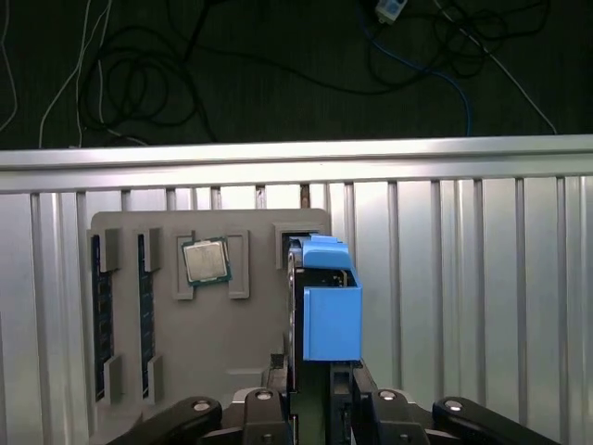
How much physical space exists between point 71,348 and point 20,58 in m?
1.24

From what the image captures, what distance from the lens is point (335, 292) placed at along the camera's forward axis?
0.12m

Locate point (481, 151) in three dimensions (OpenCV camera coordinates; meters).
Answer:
(0.170, -0.070, 0.335)

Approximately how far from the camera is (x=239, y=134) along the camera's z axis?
1.16 metres

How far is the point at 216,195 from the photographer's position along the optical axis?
330mm

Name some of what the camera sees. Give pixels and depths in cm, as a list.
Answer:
- grey fixture tray (228, 361): 32.3 cm
- cpu (205, 260): 30.8 cm

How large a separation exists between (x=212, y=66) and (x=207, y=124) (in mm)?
184

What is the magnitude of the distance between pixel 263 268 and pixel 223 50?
1.04 meters

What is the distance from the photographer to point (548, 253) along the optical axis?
0.34 metres

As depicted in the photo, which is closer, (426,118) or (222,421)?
(222,421)

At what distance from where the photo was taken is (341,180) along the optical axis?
13.10 inches

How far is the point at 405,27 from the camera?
1172 millimetres

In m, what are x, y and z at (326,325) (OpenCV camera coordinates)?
(0.010, 0.033, 0.123)

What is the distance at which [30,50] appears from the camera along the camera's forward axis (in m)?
1.14

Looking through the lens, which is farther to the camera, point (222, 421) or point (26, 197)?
point (26, 197)

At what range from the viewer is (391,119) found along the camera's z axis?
3.882 feet

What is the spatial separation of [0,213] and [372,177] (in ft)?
1.09

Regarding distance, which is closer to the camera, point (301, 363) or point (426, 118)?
point (301, 363)
